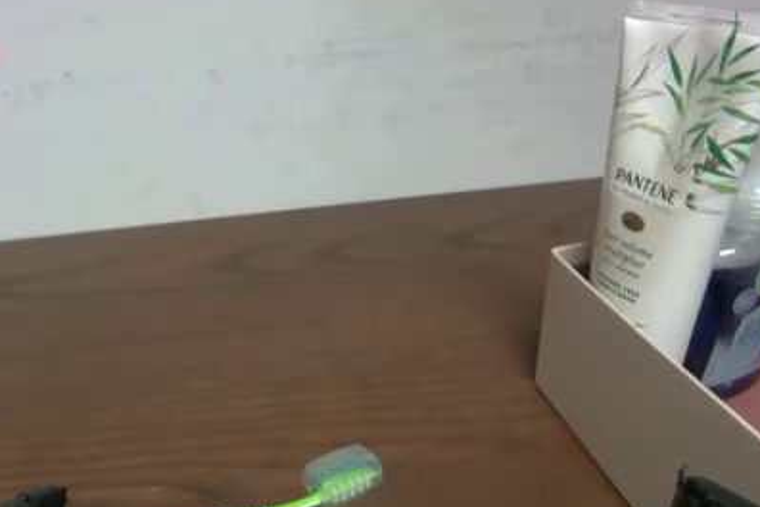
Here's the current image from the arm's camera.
The maximum extent of the Pantene tube is roughly 5.1 in.
Measured across, the Pantene tube comes to 2.1 in.
Comparing how far the toothbrush and the Pantene tube are from the camera, the farther is the toothbrush.
